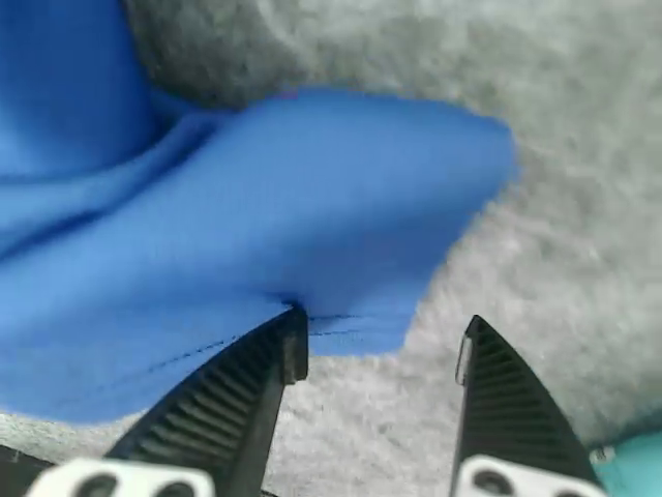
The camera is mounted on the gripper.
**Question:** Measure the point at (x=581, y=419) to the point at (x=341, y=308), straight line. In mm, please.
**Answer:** 103 mm

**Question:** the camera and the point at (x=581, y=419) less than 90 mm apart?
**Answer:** no

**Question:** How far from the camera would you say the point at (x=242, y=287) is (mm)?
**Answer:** 129 mm

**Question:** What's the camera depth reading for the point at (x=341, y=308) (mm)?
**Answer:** 144 mm

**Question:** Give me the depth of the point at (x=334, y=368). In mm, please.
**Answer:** 169 mm

